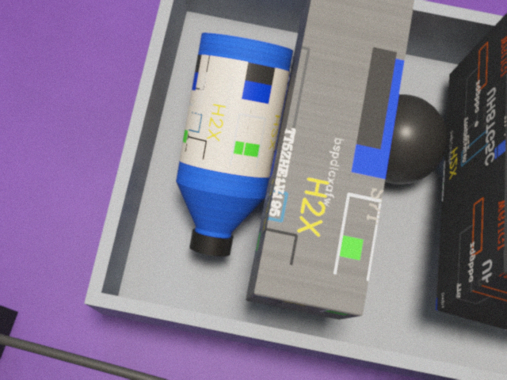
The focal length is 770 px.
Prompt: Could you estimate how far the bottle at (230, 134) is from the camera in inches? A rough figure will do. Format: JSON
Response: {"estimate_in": 20}

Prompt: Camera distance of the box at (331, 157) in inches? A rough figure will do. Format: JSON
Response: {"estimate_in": 19}

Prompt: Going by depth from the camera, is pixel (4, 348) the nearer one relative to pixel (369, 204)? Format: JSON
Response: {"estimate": false}

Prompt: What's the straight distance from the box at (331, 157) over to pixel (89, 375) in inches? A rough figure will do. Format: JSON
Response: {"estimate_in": 9}

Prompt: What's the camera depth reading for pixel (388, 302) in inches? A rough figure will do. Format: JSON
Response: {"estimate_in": 23}

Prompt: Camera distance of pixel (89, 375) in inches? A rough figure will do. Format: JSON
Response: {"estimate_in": 22}

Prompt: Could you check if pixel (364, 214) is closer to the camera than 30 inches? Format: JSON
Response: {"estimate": true}

